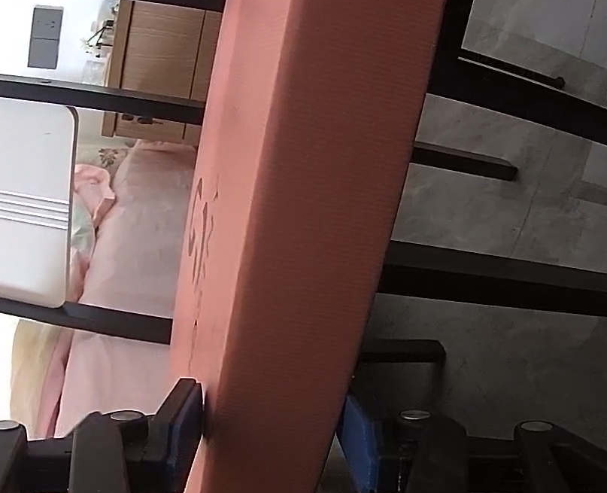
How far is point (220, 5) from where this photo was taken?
548 millimetres

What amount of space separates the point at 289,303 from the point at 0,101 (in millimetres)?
633

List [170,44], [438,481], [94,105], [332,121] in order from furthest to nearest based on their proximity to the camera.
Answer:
[170,44]
[94,105]
[332,121]
[438,481]

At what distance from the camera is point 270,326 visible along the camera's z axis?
0.111 meters

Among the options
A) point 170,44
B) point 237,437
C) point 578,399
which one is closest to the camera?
point 237,437

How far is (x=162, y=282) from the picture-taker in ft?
2.889

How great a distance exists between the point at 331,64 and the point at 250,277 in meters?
0.042

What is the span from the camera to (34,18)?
1.309 metres

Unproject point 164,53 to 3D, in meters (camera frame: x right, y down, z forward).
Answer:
(-0.271, -0.381, 1.039)

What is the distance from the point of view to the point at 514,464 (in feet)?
0.280

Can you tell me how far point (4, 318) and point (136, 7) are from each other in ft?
3.682

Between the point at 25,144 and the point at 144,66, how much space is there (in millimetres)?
477

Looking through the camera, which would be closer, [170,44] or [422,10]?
[422,10]

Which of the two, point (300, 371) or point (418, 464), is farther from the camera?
point (300, 371)

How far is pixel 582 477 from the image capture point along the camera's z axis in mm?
78

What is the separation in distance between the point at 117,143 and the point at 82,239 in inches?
21.99

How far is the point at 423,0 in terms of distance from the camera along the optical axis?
0.092 m

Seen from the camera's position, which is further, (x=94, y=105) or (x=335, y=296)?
(x=94, y=105)

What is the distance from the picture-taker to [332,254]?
0.107 metres

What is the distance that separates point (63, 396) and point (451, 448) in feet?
2.309

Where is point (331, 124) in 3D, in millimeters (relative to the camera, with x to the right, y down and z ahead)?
(5, -22, 99)

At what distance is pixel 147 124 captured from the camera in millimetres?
1075

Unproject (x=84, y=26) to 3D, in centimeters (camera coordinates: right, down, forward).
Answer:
(-58.0, -59.3, 134.1)
